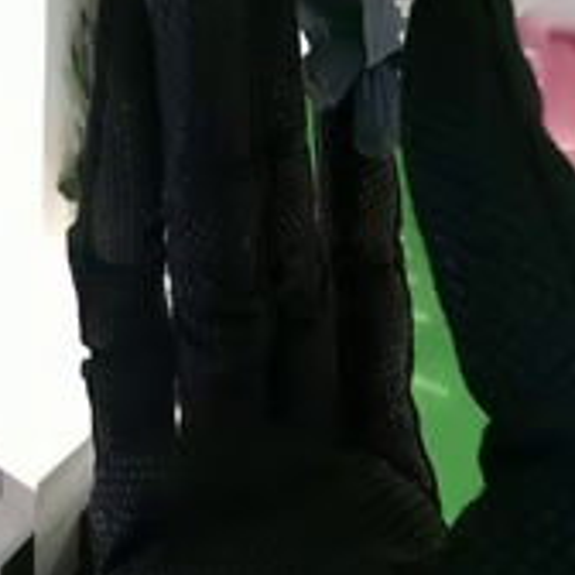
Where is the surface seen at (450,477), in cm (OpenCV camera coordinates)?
(48.4, 31.9, 121.5)

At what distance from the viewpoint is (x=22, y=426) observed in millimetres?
2304

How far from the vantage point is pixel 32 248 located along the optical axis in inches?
83.47

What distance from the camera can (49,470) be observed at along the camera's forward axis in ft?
8.186

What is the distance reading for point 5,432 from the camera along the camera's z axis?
90.89 inches

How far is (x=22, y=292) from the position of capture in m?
2.164

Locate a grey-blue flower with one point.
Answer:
(378,53)

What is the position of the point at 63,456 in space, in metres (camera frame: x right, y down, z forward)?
(-1.575, 0.671, 2.601)

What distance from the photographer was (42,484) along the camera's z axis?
253.5cm

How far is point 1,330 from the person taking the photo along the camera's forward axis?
2.204 meters

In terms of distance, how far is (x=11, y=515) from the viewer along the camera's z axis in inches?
95.05
